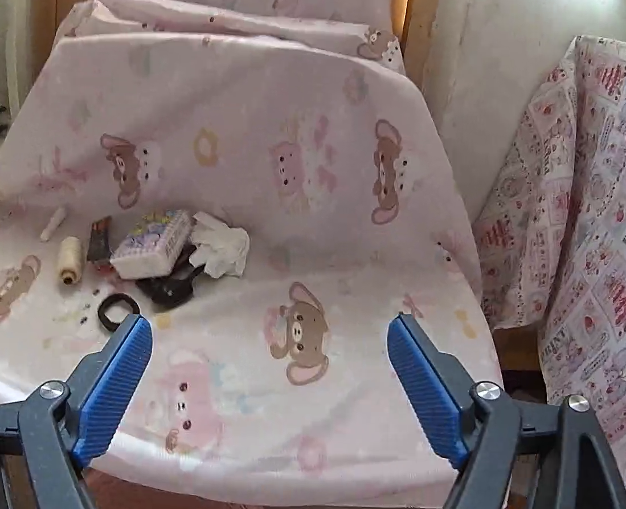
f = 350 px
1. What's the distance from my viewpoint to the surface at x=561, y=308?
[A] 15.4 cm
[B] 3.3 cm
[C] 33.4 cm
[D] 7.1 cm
C
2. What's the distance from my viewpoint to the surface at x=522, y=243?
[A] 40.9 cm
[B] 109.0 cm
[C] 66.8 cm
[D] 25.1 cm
A
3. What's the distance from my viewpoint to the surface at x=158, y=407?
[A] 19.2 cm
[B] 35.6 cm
A
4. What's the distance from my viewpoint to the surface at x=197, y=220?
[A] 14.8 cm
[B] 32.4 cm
B
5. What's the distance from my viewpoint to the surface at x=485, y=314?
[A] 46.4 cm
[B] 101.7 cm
A
